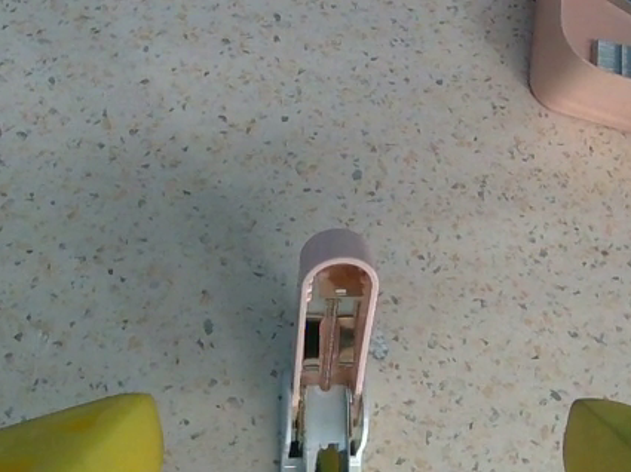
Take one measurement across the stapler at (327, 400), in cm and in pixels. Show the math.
Physical size ≈ 2.7 cm
Edges: (284, 398), (367, 403)
Size in pixels = √((367 - 284)² + (403 - 398)²) = 83 px
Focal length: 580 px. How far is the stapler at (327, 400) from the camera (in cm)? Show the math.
Distance from the camera = focal length · physical size / size in pixels = 580 · 2.7 / 83 = 18.9 cm
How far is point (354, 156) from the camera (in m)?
0.246
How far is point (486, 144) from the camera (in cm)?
25.9
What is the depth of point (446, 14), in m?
0.281
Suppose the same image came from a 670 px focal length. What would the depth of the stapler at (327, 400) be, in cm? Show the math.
Distance from the camera = focal length · physical size / size in pixels = 670 · 2.7 / 83 = 21.8 cm
